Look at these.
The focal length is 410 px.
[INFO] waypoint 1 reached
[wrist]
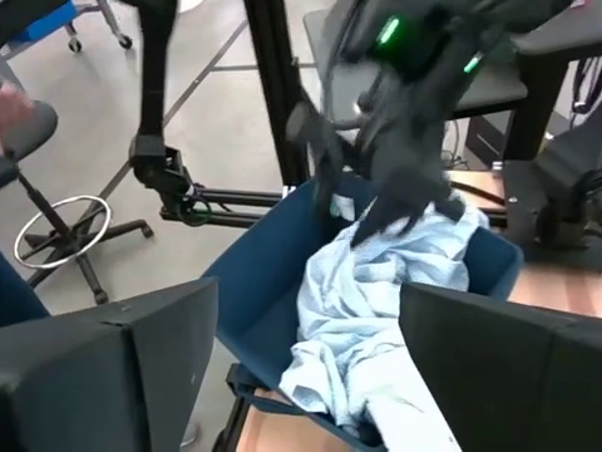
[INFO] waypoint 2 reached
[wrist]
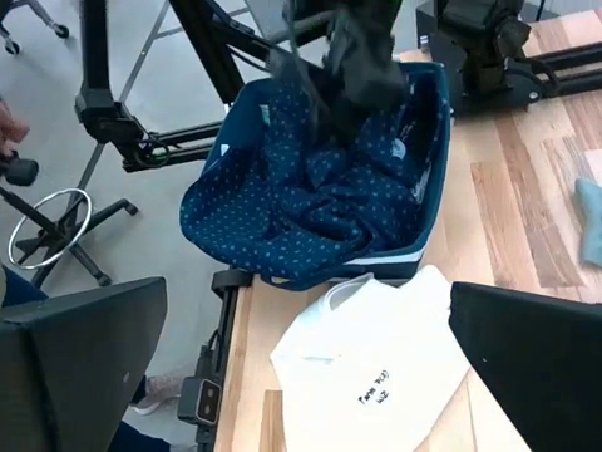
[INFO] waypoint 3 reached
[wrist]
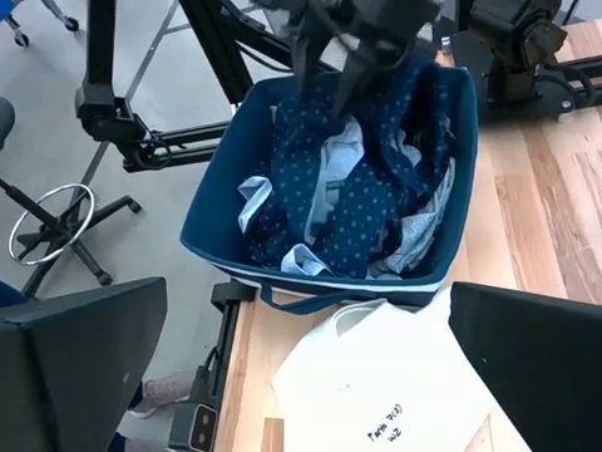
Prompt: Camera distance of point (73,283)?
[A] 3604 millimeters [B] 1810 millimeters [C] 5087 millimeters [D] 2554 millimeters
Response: [B]

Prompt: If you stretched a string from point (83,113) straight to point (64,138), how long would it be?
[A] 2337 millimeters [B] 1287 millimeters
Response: [A]

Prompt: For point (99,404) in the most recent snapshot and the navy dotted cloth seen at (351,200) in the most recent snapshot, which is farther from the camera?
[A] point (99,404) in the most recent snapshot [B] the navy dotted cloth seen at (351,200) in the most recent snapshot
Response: [B]

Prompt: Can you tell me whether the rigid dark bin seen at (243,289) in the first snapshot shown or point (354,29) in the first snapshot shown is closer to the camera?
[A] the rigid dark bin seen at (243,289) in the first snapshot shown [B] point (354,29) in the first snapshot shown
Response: [B]

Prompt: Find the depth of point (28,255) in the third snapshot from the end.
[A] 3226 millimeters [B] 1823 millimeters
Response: [B]

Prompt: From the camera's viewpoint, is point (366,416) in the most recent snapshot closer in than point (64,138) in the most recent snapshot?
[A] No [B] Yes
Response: [B]

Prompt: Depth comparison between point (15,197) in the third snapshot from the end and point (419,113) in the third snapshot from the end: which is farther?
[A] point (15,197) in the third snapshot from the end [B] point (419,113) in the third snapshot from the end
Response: [A]

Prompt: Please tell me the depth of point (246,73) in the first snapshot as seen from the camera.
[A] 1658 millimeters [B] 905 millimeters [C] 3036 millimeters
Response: [C]

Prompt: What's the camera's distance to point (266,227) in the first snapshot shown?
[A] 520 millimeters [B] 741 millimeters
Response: [A]

